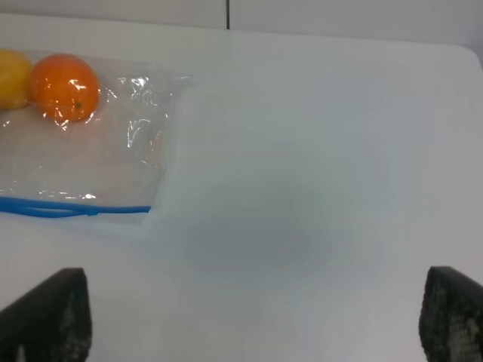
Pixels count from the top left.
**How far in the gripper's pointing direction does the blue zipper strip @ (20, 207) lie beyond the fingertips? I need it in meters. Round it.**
Still 0.33 meters.

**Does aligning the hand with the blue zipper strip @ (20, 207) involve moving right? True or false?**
false

